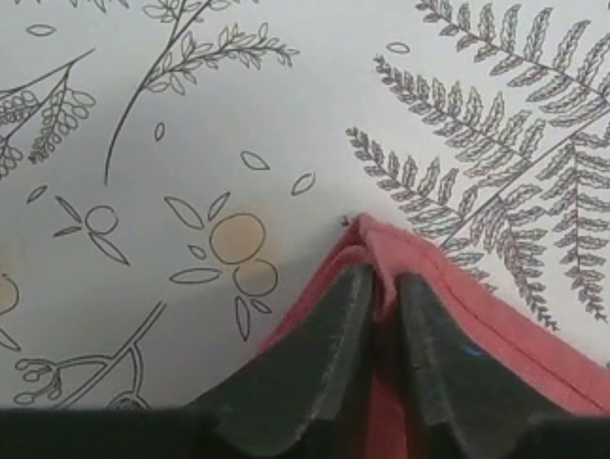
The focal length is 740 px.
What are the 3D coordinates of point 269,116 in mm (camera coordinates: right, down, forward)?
(-8, -26, 171)

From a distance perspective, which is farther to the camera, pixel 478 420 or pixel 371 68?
pixel 371 68

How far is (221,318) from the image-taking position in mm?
174

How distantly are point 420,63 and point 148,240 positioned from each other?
75mm

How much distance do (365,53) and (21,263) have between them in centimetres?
9.0

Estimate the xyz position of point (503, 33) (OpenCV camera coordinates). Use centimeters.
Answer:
(4.7, -4.7, 17.1)

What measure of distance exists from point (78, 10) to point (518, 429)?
139 mm

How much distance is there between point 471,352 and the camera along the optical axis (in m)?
0.10

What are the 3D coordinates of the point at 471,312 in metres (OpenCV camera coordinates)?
(0.039, 0.020, 0.172)

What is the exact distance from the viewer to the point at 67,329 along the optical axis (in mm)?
173

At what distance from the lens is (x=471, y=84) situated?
17.2 centimetres

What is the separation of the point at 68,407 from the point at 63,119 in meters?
0.07

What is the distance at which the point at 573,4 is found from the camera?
17.1 cm

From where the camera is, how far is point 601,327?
17.6cm

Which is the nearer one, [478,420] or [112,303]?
[478,420]

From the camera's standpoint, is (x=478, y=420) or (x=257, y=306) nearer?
(x=478, y=420)

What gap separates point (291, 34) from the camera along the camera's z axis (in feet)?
0.56

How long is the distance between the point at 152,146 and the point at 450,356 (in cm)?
9.8

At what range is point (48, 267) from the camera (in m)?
0.17

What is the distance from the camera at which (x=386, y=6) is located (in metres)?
0.17

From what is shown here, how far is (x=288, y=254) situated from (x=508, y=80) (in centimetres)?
6.7
